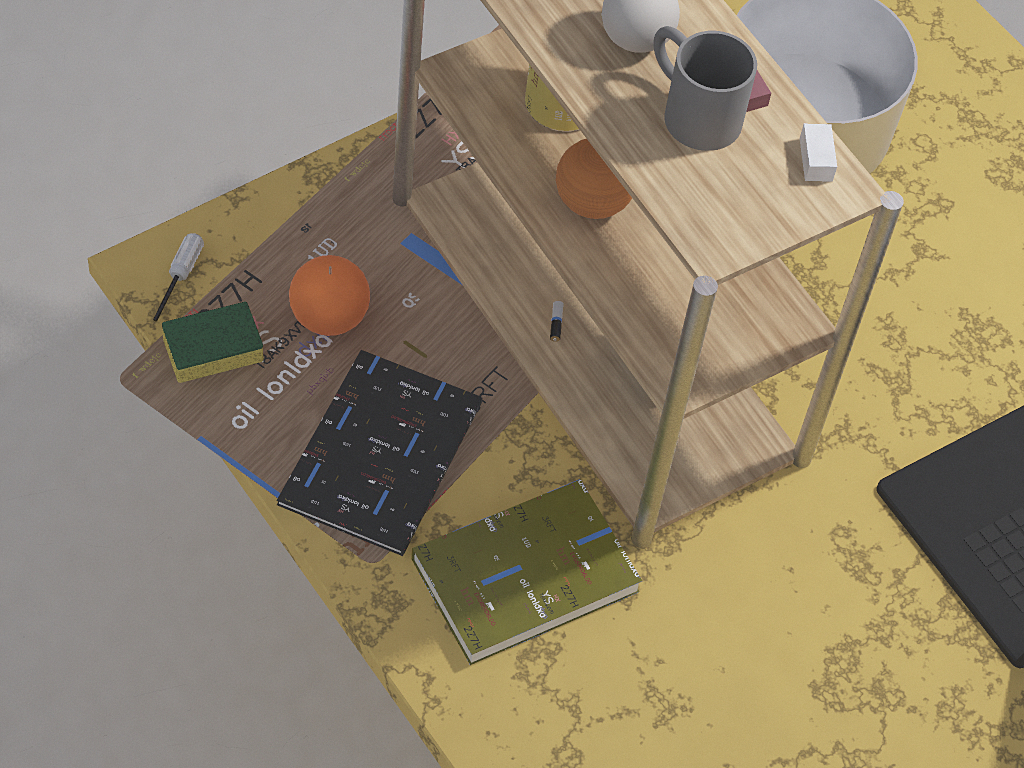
Prompt: What distance separates the block at 818,152 from the camera?
Response: Approx. 1.90 meters.

Prompt: What distance separates the surface at 499,695 from the camera?
Response: Approx. 2.07 meters.

Prompt: What distance separates the book at 525,571 from the camera?
Response: Approx. 2.12 meters.

